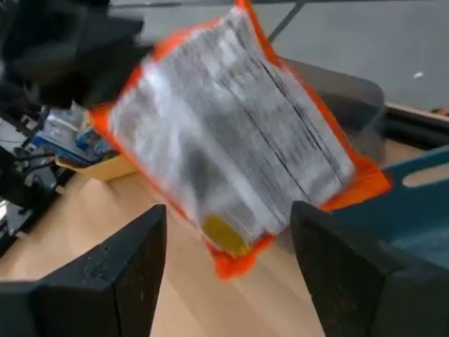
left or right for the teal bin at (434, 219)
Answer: right
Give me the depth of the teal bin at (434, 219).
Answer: 217 millimeters
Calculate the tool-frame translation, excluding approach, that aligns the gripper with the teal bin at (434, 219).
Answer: right: 160 millimeters, down: 55 millimeters
